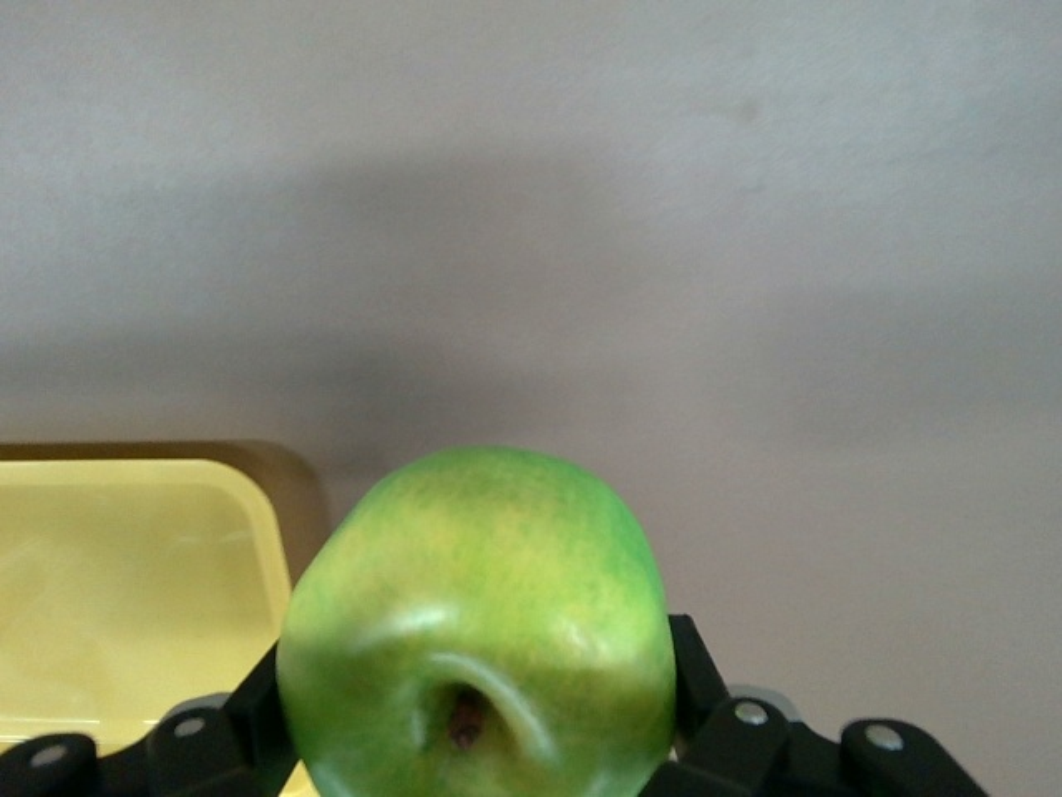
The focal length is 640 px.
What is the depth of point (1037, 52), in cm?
26.8
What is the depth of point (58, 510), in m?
0.382
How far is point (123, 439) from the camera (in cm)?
36.5
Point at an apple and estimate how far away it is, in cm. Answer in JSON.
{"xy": [473, 648], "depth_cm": 10.4}
